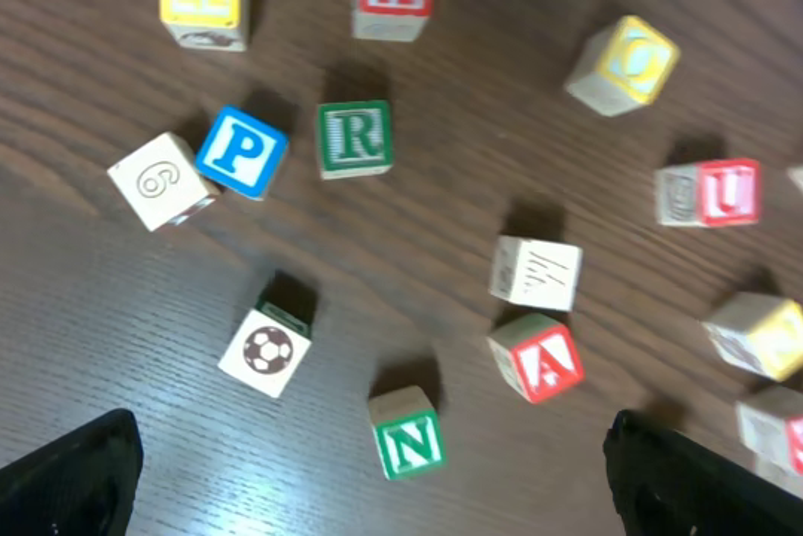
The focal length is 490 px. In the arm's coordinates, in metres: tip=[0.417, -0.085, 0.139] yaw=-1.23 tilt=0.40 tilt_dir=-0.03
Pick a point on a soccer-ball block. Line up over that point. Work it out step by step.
Soccer-ball block: at (266, 350)
Where the gripper would land: (323, 310)
Gap right in the picture ~ -0.026 m
Gap up in the picture ~ -0.012 m
Picture right, in the arm's axes = (cos(yaw), sin(yaw)) = (cos(-1.23), sin(-1.23)) = (0.334, -0.942)
Picture up, in the arm's axes = (-sin(yaw), cos(yaw)) = (0.942, 0.334)
Move = gap right * picture right + gap up * picture up = -0.026 * (0.334, -0.942) + (-0.012) * (0.942, 0.334) = (-0.020, 0.020) m
New position = tip + move = (0.417, -0.085) + (-0.020, 0.020) = (0.397, -0.065) m
Length of the move = sqrt((-0.020)**2 + 0.020**2) = 0.028 m
Lined up before moving (within 0.02 m)? 0.028 >= 0.02, so no
